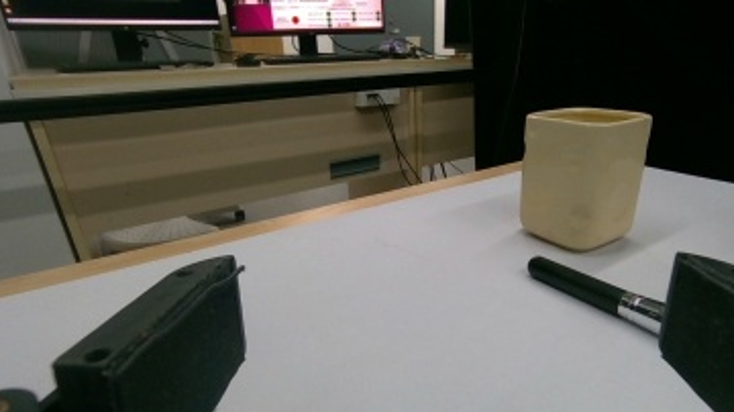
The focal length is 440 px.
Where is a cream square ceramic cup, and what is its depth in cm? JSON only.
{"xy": [586, 153], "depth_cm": 33.5}
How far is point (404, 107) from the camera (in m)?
1.62
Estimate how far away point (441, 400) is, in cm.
22.1
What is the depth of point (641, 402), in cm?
21.5
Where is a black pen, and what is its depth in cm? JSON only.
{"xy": [620, 302], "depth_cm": 27.8}
